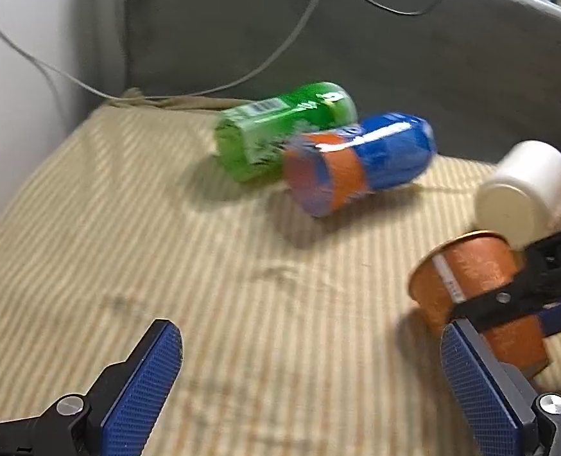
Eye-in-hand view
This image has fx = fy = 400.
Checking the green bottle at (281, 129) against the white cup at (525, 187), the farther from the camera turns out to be the green bottle.
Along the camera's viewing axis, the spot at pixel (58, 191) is 31.1 cm out.
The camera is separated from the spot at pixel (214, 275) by 26.5 cm.
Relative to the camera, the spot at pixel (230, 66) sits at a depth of 44.0 cm.
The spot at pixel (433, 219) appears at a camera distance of 32.7 cm.
